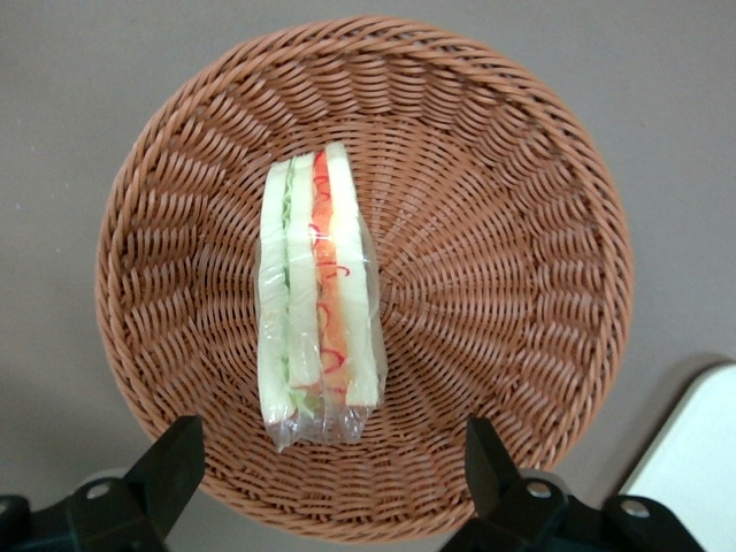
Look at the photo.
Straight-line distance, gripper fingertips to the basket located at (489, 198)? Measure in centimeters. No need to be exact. about 17 cm
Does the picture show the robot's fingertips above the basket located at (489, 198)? no
